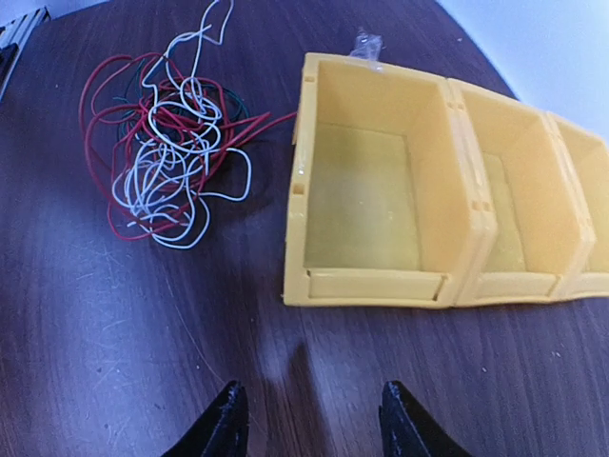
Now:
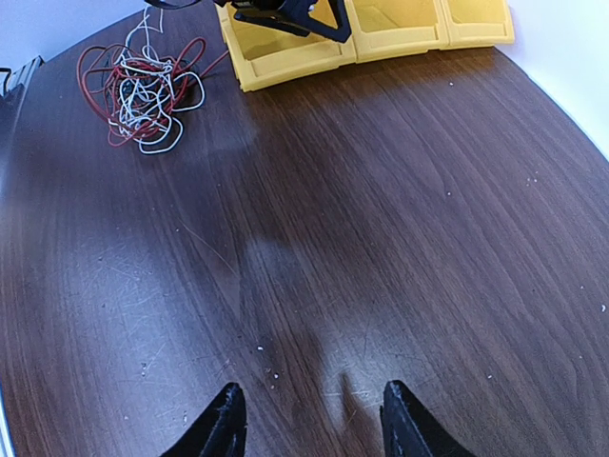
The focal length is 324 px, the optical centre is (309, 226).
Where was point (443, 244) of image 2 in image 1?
[463, 427]
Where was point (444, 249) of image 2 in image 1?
[462, 433]
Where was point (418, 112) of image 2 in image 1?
hidden
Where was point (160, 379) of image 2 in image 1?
out of view
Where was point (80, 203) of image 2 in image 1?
[69, 281]
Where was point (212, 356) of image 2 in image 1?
out of view
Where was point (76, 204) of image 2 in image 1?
[64, 280]
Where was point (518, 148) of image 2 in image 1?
[554, 320]
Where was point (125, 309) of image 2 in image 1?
[133, 442]
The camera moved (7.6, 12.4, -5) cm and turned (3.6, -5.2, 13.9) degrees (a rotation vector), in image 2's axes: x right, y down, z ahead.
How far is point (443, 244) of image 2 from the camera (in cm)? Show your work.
In image 1: (463, 427)
Lens distortion: too large to triangulate
Depth ≈ 23.2 cm
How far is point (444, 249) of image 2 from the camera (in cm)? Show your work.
In image 1: (462, 433)
Lens distortion: too large to triangulate
Depth ≈ 23.0 cm
